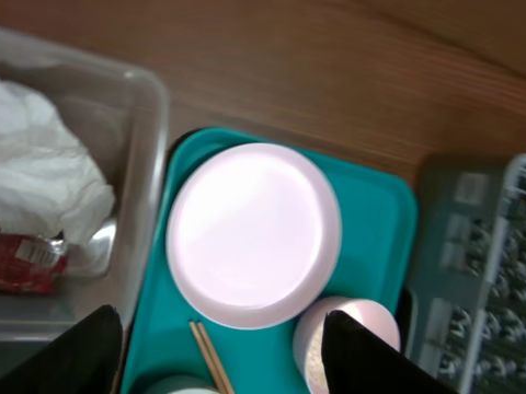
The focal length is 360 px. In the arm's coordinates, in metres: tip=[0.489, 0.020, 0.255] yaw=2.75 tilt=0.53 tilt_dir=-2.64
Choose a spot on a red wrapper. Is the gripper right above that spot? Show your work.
Red wrapper: at (14, 263)
Where the gripper would land: (142, 235)
Gap right in the picture ≈ -0.092 m
Gap up in the picture ≈ -0.031 m
Picture right, in the arm's axes = (cos(yaw), sin(yaw)) = (cos(2.75), sin(2.75)) = (-0.924, 0.382)
Picture up, in the arm's axes = (-sin(yaw), cos(yaw)) = (-0.382, -0.924)
Move = gap right * picture right + gap up * picture up = -0.092 * (-0.924, 0.382) + (-0.031) * (-0.382, -0.924) = (0.097, -0.006) m
Target = tip + move = (0.489, 0.020) + (0.097, -0.006) = (0.586, 0.014) m
Distance to move = sqrt(0.097^2 + (-0.006)^2) = 0.097 m
Lined up (within 0.02 m)? 0.097 >= 0.02, so no
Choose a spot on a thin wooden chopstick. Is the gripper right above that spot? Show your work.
Thin wooden chopstick: at (214, 355)
Where the gripper would land: (142, 235)
Gap right in the picture ≈ 0.083 m
Gap up in the picture ≈ -0.142 m
Picture right, in the arm's axes = (cos(yaw), sin(yaw)) = (cos(2.75), sin(2.75)) = (-0.924, 0.382)
Picture up, in the arm's axes = (-sin(yaw), cos(yaw)) = (-0.382, -0.924)
Move = gap right * picture right + gap up * picture up = 0.083 * (-0.924, 0.382) + (-0.142) * (-0.382, -0.924) = (-0.022, 0.163) m
Target = tip + move = (0.489, 0.020) + (-0.022, 0.163) = (0.467, 0.183) m
Distance to move = sqrt((-0.022)^2 + 0.163^2) = 0.164 m
Lined up (within 0.02 m)? 0.164 >= 0.02, so no
